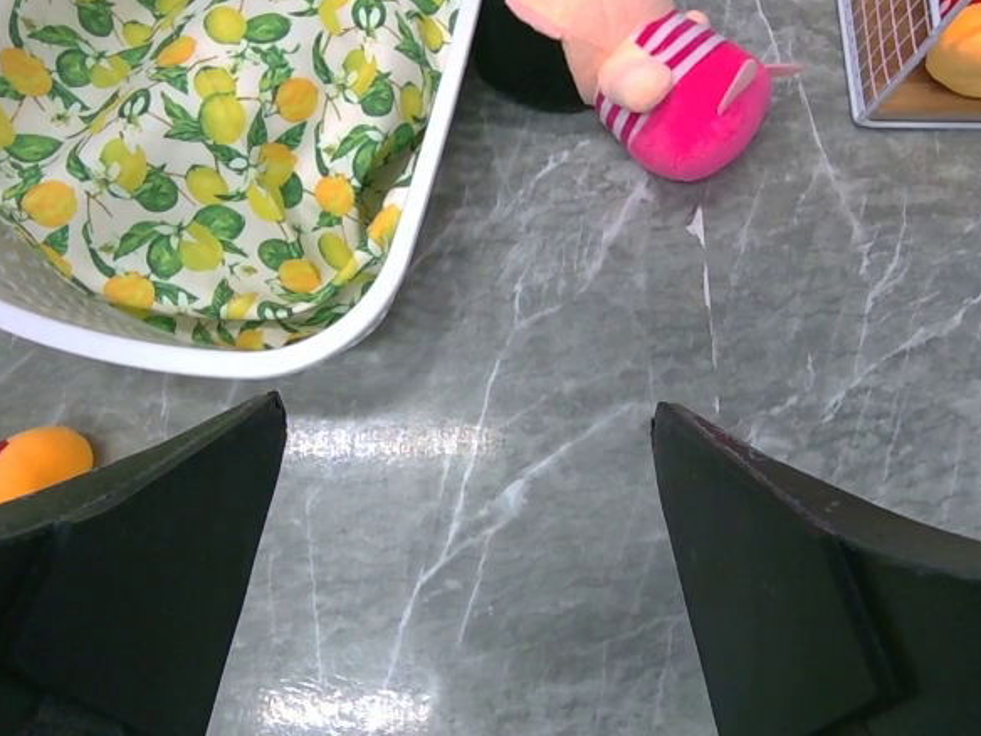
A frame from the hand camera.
Question: lateral delta fingertips to the white plastic lattice basket near (9, 286)
Reply in plain English.
Answer: With respect to the gripper tips, the lateral displacement of the white plastic lattice basket near (9, 286) is 23.7 cm left.

Question: For this image, determine the depth of the green-yellow lemon-print cloth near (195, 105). Reply in plain English.
Answer: The green-yellow lemon-print cloth is at a depth of 31.4 cm.

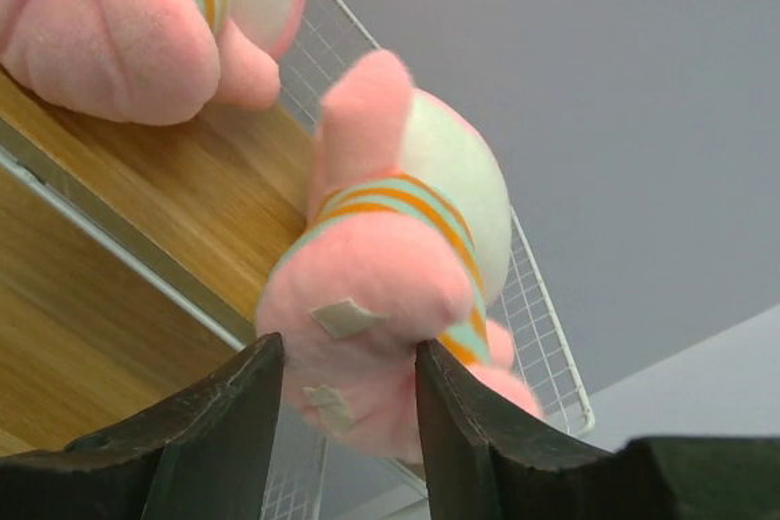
Question: lateral delta fingertips to the pink doll near (124, 38)
Reply in plain English.
Answer: With respect to the gripper tips, the lateral displacement of the pink doll near (124, 38) is 5.8 cm left.

Question: For this image, determine the depth of the pink doll near (124, 38). Reply in plain English.
Answer: The pink doll near (124, 38) is at a depth of 13.9 cm.

